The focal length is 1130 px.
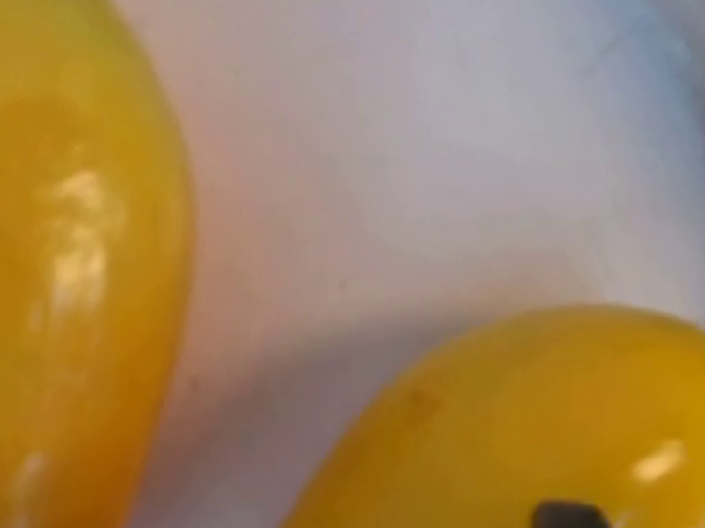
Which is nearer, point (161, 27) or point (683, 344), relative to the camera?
point (683, 344)

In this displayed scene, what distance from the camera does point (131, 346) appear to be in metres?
0.179

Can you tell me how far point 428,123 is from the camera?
0.696 feet

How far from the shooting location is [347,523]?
0.554 ft

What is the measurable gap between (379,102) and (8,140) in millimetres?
71

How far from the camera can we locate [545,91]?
209 mm

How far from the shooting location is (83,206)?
0.172m

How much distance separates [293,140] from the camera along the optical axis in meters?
0.216

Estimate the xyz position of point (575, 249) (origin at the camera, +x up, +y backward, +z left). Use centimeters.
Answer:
(0.3, -21.0, -4.1)

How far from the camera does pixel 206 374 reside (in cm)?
22.0

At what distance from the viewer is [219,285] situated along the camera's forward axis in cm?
21.9

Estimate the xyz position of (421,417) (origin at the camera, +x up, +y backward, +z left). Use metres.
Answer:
(-0.023, -0.170, -0.010)

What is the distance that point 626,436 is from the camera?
164 millimetres

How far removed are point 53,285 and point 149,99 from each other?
0.113ft

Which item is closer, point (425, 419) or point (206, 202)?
point (425, 419)

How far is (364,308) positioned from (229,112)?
44mm

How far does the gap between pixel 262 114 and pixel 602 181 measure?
6.4 centimetres

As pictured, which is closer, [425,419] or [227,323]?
[425,419]

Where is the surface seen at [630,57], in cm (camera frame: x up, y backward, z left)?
(3.7, -20.6, -5.0)

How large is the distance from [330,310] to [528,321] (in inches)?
2.03

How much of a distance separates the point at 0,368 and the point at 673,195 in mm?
119
